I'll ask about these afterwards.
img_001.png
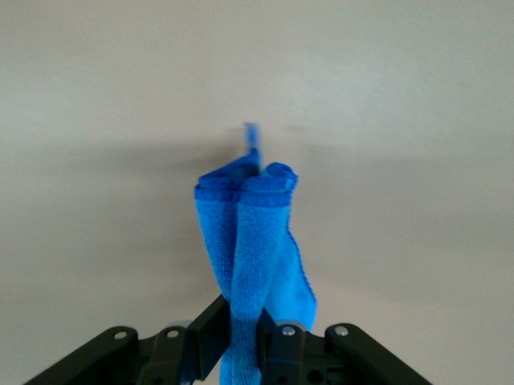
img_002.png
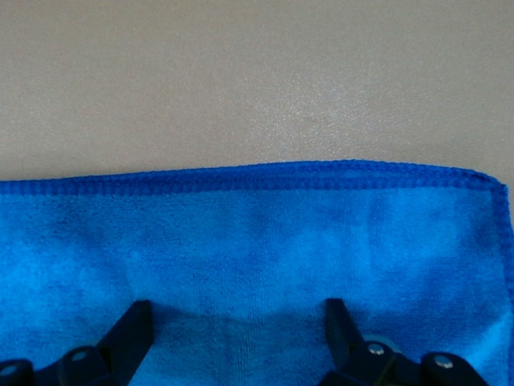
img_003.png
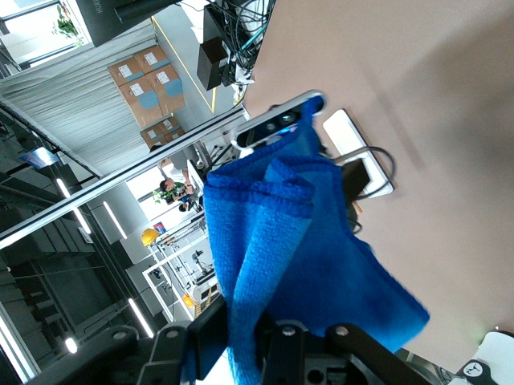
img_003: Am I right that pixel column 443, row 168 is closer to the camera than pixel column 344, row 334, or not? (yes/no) no
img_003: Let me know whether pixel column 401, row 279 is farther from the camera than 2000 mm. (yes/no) no
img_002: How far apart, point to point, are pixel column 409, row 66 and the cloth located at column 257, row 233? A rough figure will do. 96 mm
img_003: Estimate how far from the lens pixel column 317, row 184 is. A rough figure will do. 167 mm or so.
